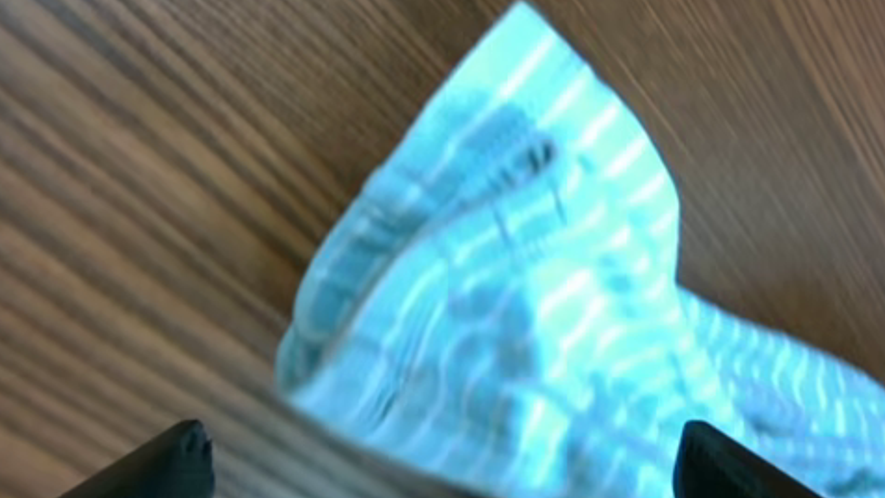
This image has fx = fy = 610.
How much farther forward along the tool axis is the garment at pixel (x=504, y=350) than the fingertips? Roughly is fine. About 0.05 m along the axis.
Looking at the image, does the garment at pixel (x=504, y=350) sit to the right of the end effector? Yes.
